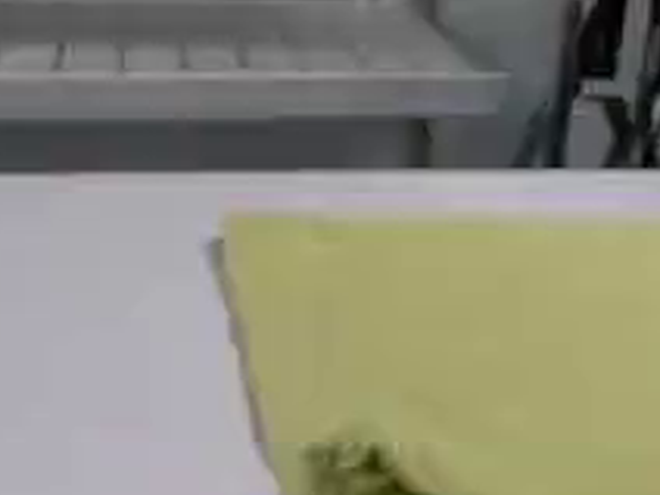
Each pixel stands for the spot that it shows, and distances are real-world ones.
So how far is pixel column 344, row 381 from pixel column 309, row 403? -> I get 1.8cm.
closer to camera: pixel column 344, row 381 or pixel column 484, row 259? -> Pixel column 344, row 381 is nearer the lens.
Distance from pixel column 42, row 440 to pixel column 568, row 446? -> Roughly 15.7cm in a straight line.
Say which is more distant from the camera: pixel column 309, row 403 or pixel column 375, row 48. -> Pixel column 375, row 48 lies farther out.
